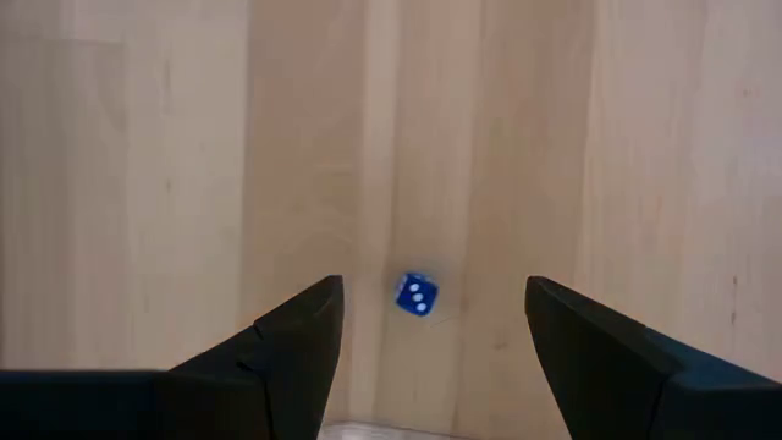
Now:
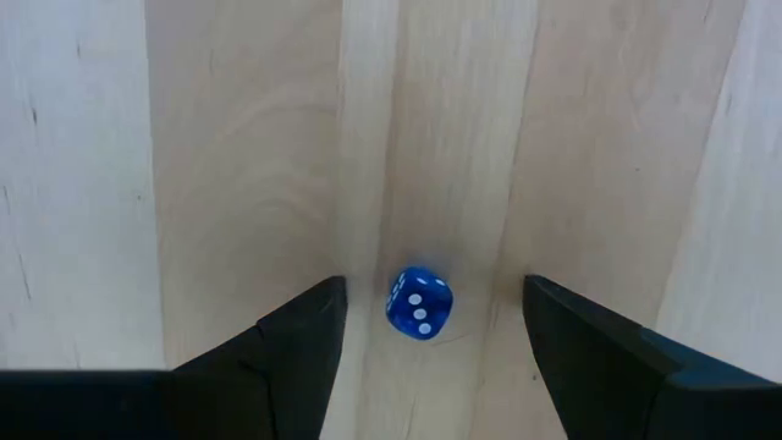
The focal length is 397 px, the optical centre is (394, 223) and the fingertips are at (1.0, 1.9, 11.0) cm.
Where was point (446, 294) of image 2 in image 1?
[434, 284]
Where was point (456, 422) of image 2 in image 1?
[448, 380]
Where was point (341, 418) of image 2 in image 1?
[365, 375]
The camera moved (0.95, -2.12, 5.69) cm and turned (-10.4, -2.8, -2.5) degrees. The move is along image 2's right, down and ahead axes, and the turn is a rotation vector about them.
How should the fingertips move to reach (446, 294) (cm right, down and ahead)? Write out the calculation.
Same point in image 1: (434, 284)
Lens distortion: small
With the camera's turn undone = (434, 284) rotated by (10.4, 2.8, 2.5) degrees = (452, 214)
Shift in y = 214 − 294 = -80 px
Pixels from centre = 214 − 223 = -9 px
Depth = (focal length × move down − pixels from centre × move ahead) ÷ shift = (397 × (-2.12) − (-9) × 5.69) ÷ (-80) = (-841.64 − (-51.21)) ÷ (-80) = -790.43 ÷ (-80) = 9.9 cm
Right of the camera = (x − centre x) × depth ÷ focal length = (446 − 394) × 9.9 ÷ 397 = 1.3 cm
Down from the camera = (y − centre y) × depth ÷ focal length = (294 − 223) × 9.9 ÷ 397 = 1.8 cm
From the fingertips = (right, down, depth) − fingertips = (1.3, 1.8, 9.9) − (1.0, 1.9, 11.0) = (0.3, -0.1, -1.1) cm
Between the fingers? yes
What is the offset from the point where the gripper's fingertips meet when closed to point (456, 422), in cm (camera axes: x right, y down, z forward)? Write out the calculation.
Same point in image 1: (448, 380)
Lens distortion: small
With the camera's turn undone = (448, 380) rotated by (10.4, 2.8, 2.5) degrees = (459, 305)
Shift in y = 305 − 422 = -117 px
Pixels from centre = 305 − 223 = 82 px
Depth = (focal length × move down − pixels from centre × move ahead) ÷ shift = (397 × (-2.12) − 82 × 5.69) ÷ (-117) = (-841.64 − 466.58) ÷ (-117) = -1308.22 ÷ (-117) = 11.2 cm
Right of the camera = (x − centre x) × depth ÷ focal length = (456 − 394) × 11.2 ÷ 397 = 1.7 cm
Down from the camera = (y − centre y) × depth ÷ focal length = (422 − 223) × 11.2 ÷ 397 = 5.6 cm
From the fingertips = (right, down, depth) − fingertips = (1.7, 5.6, 11.2) − (1.0, 1.9, 11.0) = (0.7, 3.7, 0.2) cm
Between the fingers? no
